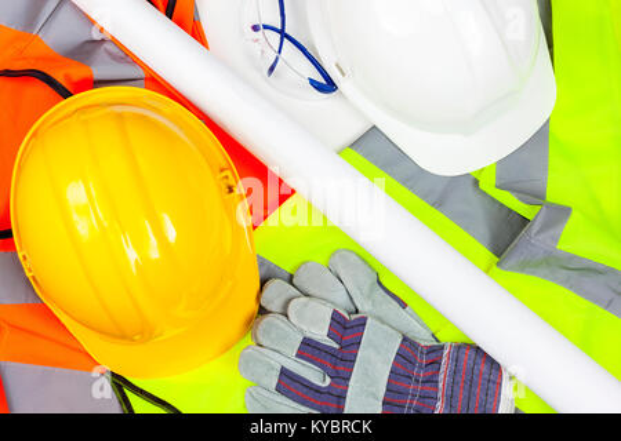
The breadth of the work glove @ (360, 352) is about 14.1 cm.
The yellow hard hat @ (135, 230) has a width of 21.1 cm.
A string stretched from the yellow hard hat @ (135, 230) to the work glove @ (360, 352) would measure 25.3 cm.
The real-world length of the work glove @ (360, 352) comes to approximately 26.2 cm.
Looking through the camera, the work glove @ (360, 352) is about 85.7 cm away.
